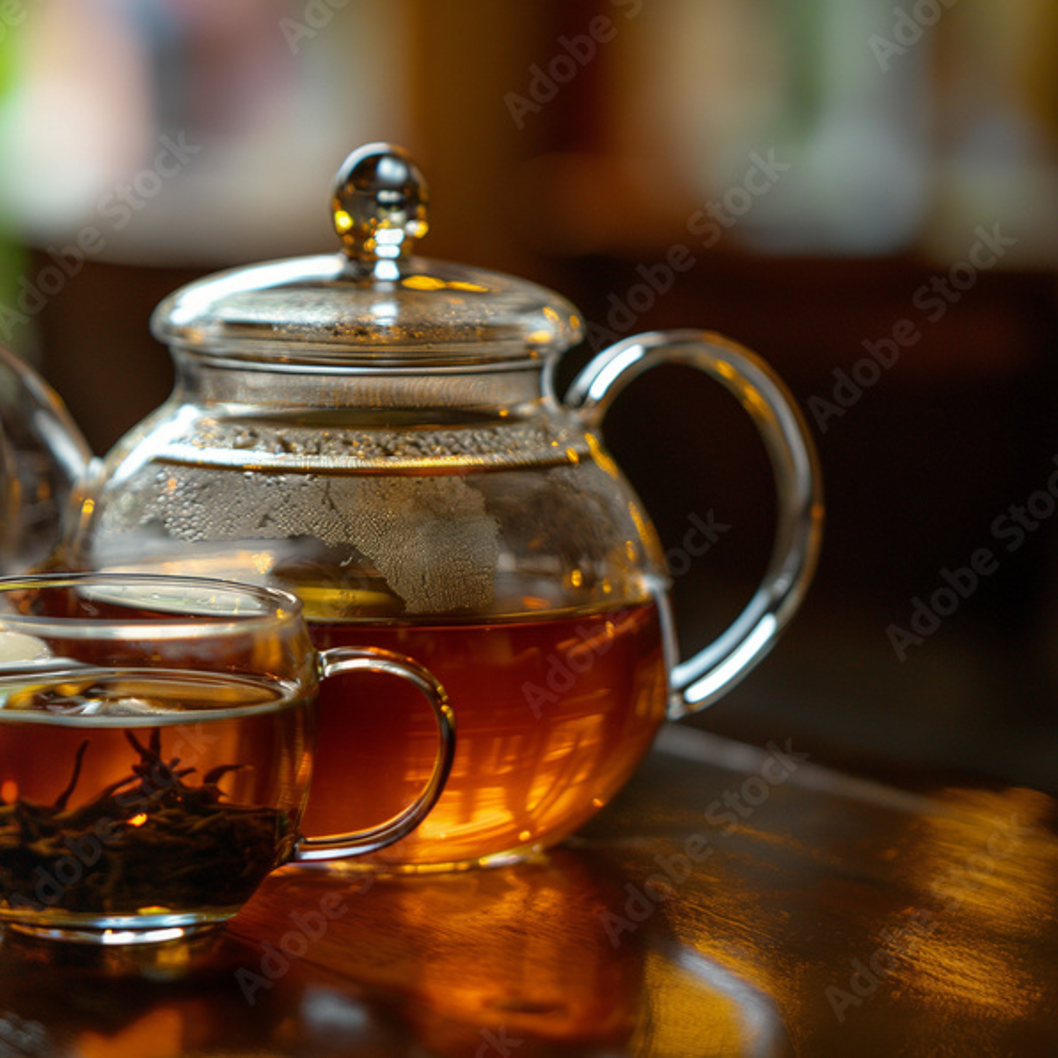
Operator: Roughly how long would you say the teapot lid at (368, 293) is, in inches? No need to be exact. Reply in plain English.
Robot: The estimate for the length of the teapot lid at (368, 293) is 3 inches.
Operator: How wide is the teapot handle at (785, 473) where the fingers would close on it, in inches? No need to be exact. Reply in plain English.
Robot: The true width of the teapot handle at (785, 473) is 2 inches.
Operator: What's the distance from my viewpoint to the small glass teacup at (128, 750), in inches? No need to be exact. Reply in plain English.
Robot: The estimated depth of the small glass teacup at (128, 750) from the camera is 20 inches.
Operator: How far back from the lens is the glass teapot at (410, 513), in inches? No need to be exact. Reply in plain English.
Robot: In camera coordinates, the glass teapot at (410, 513) has a depth of 22 inches.
